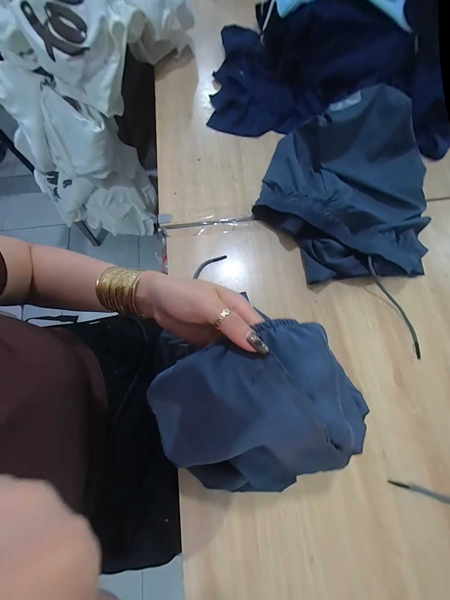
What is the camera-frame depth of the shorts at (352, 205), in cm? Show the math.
Edges: (376, 85), (419, 358)
True size parallel to the image plane ≈ 50.0 cm
Size in pixels = √((419 − 376)² + (358 − 85)²) = 276 px
Focal length ≈ 240 px
Depth = focal length × true size ÷ size in pixels = 240 × 50.0 ÷ 276 = 43.5 cm
